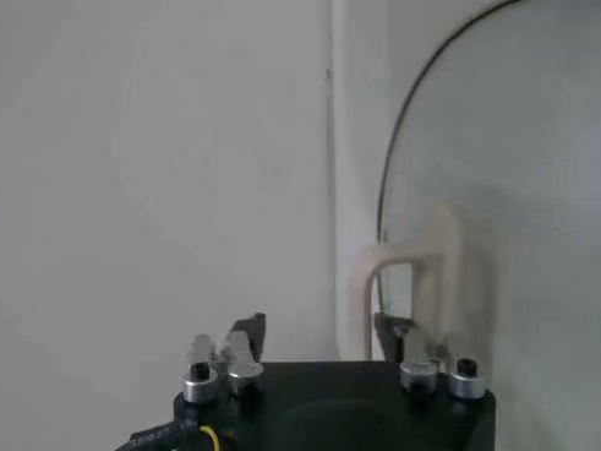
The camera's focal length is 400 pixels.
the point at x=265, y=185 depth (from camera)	485 millimetres
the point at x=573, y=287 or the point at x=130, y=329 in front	The point at x=573, y=287
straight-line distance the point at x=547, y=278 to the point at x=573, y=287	12 millimetres
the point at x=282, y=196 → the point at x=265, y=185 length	25 millimetres
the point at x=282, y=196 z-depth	492 millimetres
